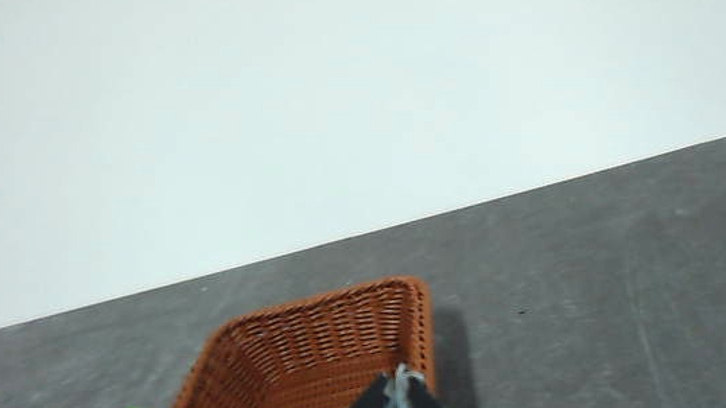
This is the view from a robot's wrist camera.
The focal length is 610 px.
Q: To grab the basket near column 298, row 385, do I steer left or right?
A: left
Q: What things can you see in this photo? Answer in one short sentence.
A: There is a woven basket on a grey surface, a plain pale area behind it, and part of a gripper at the bottom edge.
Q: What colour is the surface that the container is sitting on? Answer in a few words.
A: Dull grey.
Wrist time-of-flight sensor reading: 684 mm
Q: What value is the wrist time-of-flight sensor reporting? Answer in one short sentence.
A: The wrist time-of-flight sensor is reporting 684 mm.
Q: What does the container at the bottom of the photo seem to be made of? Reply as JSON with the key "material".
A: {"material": "woven wicker or wicker-style plastic"}
